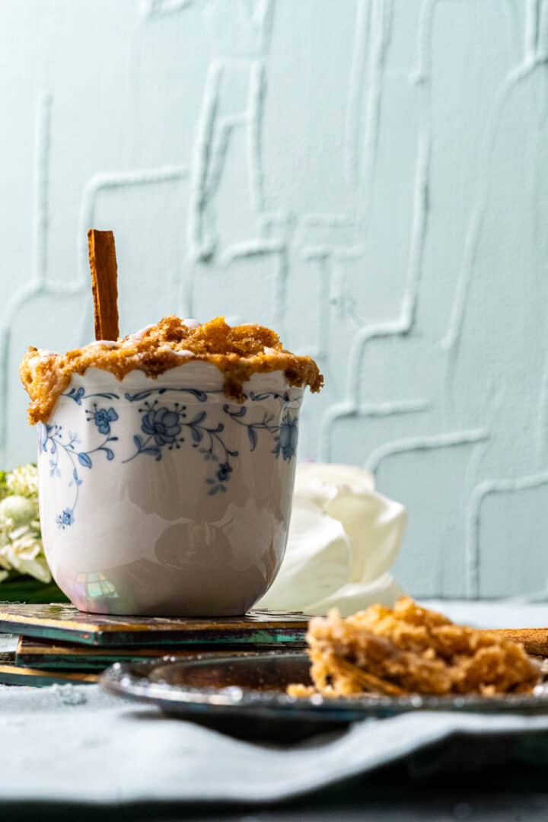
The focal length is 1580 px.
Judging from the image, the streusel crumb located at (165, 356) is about 9.0 cm long.
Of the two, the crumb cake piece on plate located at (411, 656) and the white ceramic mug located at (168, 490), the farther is the white ceramic mug.
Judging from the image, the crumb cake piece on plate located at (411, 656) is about 5.5 cm long.
